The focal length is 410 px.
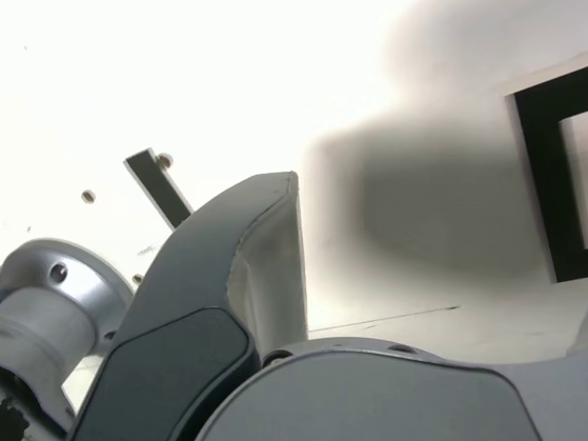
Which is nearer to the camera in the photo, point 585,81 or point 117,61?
point 585,81

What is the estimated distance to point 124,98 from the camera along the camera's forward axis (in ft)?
0.68

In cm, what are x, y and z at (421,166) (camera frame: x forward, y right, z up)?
(19.4, 6.0, 2.5)

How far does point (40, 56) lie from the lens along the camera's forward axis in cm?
20.6

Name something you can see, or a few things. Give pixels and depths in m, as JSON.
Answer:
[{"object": "strip", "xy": [159, 187], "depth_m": 0.236}]

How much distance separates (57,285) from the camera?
0.897 ft

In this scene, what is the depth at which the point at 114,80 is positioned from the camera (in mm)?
205

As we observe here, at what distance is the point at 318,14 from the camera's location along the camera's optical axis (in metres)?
0.17

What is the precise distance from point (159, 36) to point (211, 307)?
6.22 inches

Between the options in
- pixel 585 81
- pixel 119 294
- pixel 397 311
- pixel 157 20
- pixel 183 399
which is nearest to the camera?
pixel 183 399

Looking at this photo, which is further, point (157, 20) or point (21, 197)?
point (21, 197)

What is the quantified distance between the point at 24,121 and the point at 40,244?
0.09m

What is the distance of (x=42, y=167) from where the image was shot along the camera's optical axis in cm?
24.6

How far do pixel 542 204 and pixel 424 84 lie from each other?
3.20 inches

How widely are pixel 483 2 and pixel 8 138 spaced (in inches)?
10.14

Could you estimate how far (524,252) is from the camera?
8.16 inches

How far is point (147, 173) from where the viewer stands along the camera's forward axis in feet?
0.76

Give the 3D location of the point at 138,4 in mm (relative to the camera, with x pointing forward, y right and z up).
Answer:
(181, -70, 97)
